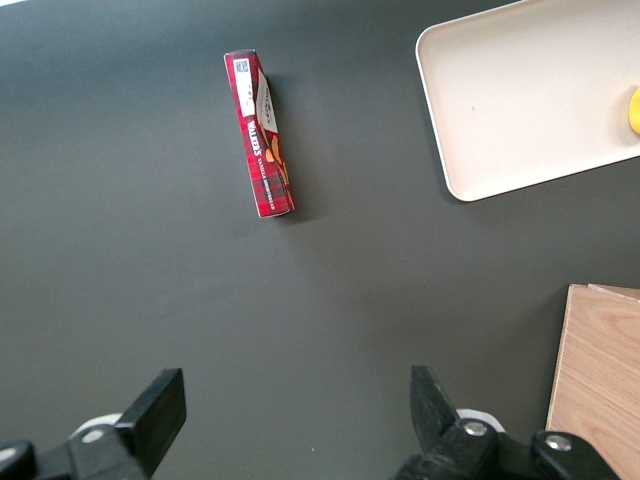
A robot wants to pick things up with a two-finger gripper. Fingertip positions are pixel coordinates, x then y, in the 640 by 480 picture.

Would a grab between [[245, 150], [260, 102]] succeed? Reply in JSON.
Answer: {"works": false, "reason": "finger_hits_object"}

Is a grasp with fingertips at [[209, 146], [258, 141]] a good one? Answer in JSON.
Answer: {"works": false, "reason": "finger_hits_object"}

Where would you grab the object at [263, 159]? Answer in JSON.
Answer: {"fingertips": [[231, 147], [284, 138]]}

